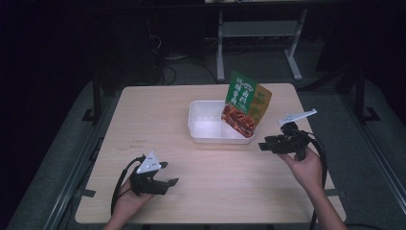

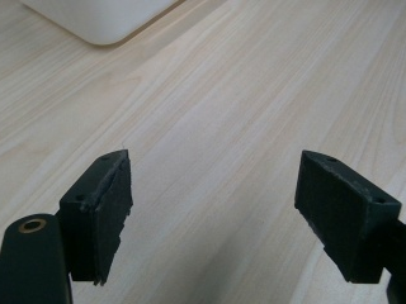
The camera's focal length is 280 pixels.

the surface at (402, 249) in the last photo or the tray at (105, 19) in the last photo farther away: The tray at (105, 19) in the last photo
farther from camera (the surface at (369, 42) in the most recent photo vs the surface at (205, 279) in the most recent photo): The surface at (369, 42) in the most recent photo
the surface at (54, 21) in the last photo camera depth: 22.6 centimeters
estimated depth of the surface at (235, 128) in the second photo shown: 18.0 centimeters
